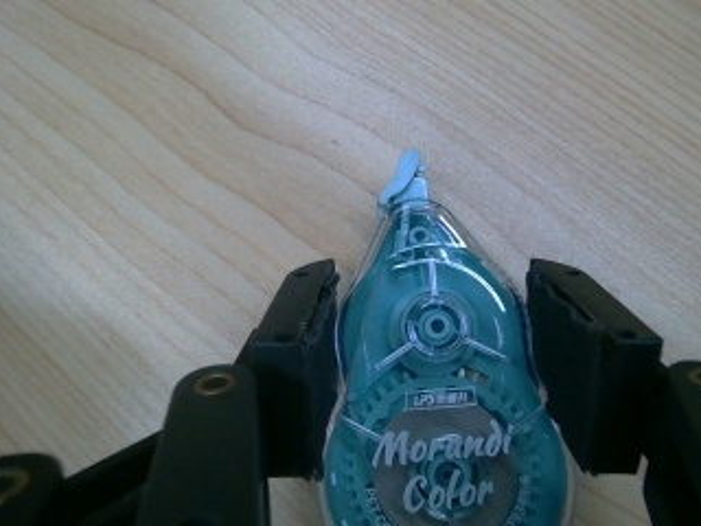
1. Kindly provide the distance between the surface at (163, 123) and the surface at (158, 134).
In the real scene, the surface at (163, 123) and the surface at (158, 134) are separated by 0.003 metres, point to point.
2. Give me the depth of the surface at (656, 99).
The estimated depth of the surface at (656, 99) from the camera is 0.120 metres.
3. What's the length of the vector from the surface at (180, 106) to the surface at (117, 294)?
Straight-line distance, the surface at (180, 106) to the surface at (117, 294): 0.050 metres.
